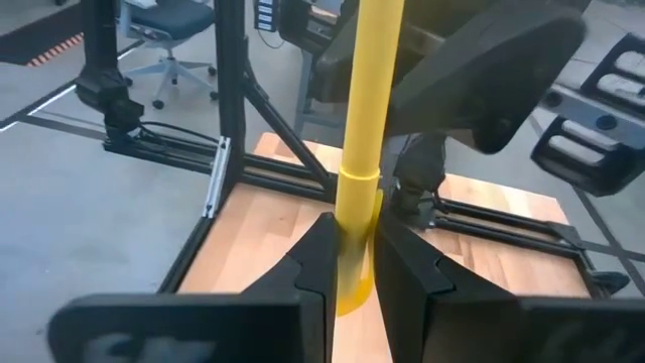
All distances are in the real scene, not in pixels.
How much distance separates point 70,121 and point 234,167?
1902 millimetres

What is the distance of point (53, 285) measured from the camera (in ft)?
4.091

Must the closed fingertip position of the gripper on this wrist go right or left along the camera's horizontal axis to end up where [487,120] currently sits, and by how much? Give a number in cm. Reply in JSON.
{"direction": "right", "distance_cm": 5.6}

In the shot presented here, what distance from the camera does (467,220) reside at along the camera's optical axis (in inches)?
26.70

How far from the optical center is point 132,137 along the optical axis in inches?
26.38

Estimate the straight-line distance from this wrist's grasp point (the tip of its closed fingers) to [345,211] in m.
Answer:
0.017

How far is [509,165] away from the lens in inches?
94.59

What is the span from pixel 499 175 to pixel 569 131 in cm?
242.5

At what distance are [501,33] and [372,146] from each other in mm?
66

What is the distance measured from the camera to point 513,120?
0.128m

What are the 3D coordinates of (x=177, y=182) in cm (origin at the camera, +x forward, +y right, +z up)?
(173.2, -76.4, -1.4)

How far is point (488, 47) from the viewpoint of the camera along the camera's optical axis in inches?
4.12

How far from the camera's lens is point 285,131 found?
1.882ft

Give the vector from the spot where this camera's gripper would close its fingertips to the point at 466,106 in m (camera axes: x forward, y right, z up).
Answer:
(0.003, 0.040, 0.044)

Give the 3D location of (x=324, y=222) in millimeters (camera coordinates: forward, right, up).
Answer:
(100, 1, -13)

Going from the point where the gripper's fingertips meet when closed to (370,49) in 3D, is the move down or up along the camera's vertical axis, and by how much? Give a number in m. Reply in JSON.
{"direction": "up", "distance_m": 0.048}

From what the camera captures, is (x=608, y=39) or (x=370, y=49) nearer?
(x=370, y=49)

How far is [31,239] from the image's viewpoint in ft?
4.501

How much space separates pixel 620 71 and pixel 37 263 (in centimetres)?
176.7

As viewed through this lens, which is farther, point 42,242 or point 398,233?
point 42,242

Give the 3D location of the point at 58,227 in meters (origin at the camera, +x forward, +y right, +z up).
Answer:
(1.434, -1.168, -0.214)

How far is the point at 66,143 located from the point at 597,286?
2.338 metres

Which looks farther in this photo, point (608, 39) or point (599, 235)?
point (599, 235)

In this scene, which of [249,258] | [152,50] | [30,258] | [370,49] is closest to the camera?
[370,49]

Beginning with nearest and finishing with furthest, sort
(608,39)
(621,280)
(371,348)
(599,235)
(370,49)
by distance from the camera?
(370,49), (608,39), (371,348), (621,280), (599,235)

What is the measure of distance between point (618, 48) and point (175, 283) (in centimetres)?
54.4

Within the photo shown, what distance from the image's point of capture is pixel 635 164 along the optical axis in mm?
134
